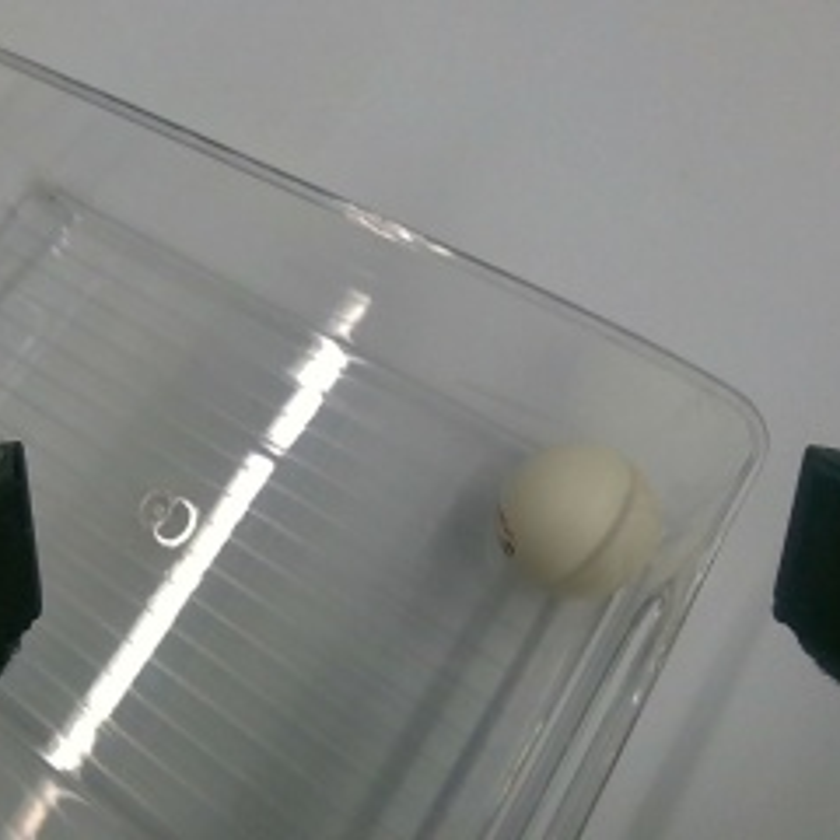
width of the ball in scene = 0.037 metres.
